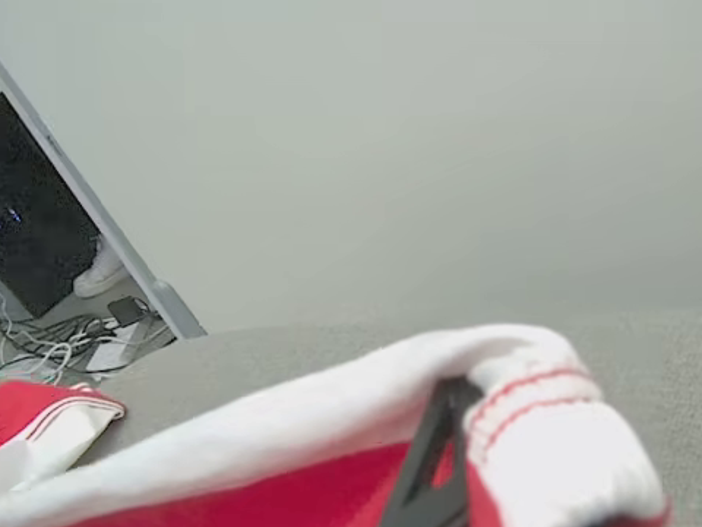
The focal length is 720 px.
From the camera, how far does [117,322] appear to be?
6.113 ft

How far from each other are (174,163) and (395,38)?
43.0cm

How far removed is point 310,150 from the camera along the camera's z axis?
0.903 m

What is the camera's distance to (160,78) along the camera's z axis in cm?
96.8

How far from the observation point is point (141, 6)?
2.988 feet

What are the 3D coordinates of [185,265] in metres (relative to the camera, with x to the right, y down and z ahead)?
(-0.257, 0.007, 1.202)

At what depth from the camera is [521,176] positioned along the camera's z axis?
75.4 cm

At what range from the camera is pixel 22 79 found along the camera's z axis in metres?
1.117

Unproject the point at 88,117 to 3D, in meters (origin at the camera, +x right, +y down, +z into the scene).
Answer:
(-0.359, -0.199, 1.098)

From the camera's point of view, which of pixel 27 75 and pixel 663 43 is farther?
pixel 27 75

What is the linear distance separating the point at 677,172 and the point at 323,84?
39.3 centimetres

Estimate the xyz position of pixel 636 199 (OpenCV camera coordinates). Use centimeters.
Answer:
(28.3, -6.5, 69.3)

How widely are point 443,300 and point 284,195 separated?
24.9cm

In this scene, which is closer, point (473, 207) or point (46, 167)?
point (473, 207)

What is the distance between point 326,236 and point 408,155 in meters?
0.201

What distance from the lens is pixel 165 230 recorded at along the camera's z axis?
46.07 inches

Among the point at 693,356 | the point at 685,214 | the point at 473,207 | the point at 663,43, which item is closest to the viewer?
the point at 693,356

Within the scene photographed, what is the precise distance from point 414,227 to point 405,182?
0.063 m

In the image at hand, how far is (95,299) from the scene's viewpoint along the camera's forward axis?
225.8 centimetres

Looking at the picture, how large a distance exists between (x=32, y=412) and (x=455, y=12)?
1.626ft

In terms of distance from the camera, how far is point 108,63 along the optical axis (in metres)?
1.002

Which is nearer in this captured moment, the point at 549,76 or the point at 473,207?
the point at 549,76

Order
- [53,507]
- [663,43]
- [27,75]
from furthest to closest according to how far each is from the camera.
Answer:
[27,75] > [663,43] > [53,507]
